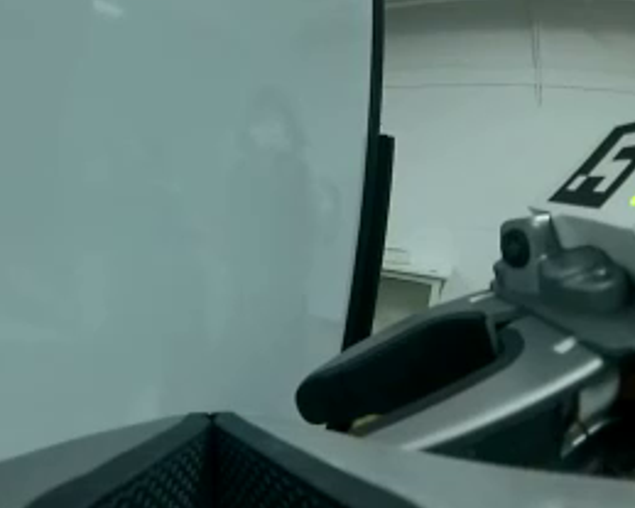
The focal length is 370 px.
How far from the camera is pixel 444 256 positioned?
287.2 centimetres

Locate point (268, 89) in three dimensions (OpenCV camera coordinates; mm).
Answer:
(-24, -91, 193)

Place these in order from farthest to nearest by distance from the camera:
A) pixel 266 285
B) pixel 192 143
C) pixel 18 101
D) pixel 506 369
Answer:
1. pixel 266 285
2. pixel 192 143
3. pixel 506 369
4. pixel 18 101

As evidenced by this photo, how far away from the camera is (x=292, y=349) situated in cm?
25.9

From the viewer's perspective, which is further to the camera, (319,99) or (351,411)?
(319,99)

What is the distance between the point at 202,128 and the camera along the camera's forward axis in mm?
155

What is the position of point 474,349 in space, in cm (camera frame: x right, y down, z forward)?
(7.2, 4.3, 17.2)

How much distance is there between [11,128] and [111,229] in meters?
0.051

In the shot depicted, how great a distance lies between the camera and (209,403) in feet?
0.617

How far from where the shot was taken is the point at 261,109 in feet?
0.623

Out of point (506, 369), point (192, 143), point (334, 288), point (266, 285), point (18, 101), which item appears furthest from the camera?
point (334, 288)

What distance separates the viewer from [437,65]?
2924 millimetres

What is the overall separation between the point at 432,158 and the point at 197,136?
302.2cm

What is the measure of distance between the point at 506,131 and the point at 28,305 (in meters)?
3.207

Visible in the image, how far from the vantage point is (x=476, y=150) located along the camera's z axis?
2.820 metres

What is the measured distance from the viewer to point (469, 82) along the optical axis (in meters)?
2.839

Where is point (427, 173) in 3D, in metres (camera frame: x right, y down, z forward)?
(0.874, -0.614, 2.945)

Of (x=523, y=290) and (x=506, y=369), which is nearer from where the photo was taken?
(x=506, y=369)

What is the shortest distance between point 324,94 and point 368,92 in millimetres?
78

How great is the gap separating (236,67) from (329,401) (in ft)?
0.545

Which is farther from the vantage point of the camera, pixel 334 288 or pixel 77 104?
pixel 334 288

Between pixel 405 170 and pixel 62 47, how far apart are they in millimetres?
3076

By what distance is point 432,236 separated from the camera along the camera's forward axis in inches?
114.50
